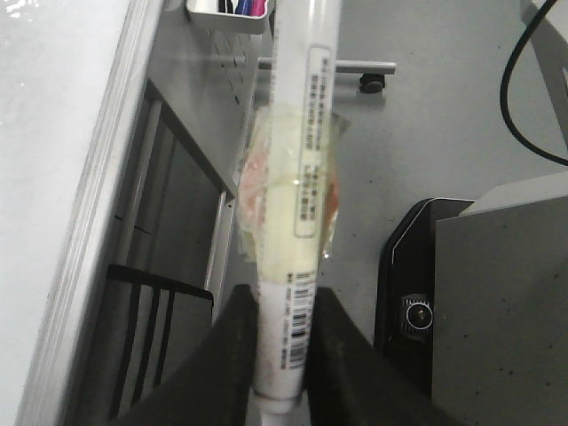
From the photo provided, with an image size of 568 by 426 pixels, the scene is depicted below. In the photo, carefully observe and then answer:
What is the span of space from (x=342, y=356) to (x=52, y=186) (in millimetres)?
206

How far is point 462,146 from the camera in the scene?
43.69 inches

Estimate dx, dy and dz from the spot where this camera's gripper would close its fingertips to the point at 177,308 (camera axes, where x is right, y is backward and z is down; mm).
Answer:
(-114, -349, 87)

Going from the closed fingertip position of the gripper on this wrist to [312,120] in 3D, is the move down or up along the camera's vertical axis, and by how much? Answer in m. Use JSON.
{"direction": "up", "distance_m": 0.050}

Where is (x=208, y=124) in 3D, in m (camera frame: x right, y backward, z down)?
(-0.093, -0.529, -0.085)

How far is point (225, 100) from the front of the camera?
0.607 m

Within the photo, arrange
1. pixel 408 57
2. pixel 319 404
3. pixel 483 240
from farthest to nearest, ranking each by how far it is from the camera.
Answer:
pixel 408 57 > pixel 483 240 > pixel 319 404

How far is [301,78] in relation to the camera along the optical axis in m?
0.100

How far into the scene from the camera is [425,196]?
1078mm

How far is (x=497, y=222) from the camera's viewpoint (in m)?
0.646

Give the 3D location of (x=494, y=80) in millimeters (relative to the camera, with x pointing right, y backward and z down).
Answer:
(552, -1160, -302)

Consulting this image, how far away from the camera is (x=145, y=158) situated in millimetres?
383

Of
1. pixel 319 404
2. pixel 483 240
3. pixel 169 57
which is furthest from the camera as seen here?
pixel 483 240

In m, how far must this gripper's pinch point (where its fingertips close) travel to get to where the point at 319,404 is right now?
0.028

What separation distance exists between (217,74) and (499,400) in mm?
562

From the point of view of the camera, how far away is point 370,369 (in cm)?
7.7

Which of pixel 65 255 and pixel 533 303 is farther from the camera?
pixel 533 303

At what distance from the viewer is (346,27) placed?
1.240 m

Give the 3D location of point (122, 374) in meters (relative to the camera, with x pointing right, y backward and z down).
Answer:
(-0.132, -0.360, 0.146)

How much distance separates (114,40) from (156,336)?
0.893 ft

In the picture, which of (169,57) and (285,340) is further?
(169,57)

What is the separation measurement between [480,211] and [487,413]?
0.957ft

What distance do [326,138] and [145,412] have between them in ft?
0.221

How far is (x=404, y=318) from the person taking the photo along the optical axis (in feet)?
2.740

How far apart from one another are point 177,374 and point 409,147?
1.110 meters

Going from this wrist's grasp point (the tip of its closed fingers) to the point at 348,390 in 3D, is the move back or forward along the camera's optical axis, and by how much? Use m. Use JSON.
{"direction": "back", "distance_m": 0.046}

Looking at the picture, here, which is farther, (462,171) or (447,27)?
(447,27)
